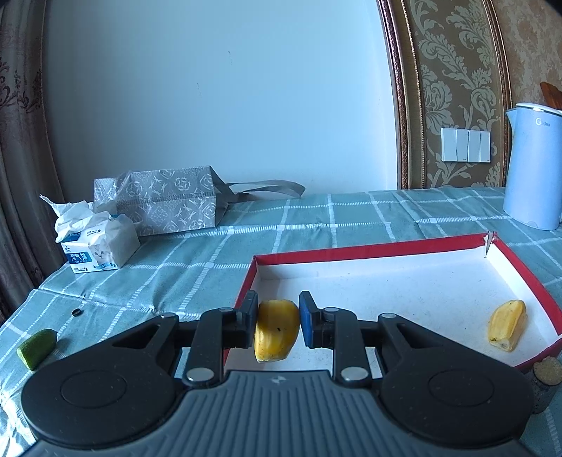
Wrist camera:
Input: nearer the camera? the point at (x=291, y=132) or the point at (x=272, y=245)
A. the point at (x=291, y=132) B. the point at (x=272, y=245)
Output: B
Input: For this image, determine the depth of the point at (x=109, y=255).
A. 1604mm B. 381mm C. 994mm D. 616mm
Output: B
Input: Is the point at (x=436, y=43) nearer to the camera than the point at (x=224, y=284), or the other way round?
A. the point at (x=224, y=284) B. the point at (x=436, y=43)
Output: A
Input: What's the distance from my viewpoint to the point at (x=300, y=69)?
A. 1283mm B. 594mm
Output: B
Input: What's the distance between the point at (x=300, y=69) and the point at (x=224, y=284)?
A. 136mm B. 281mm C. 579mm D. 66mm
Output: C
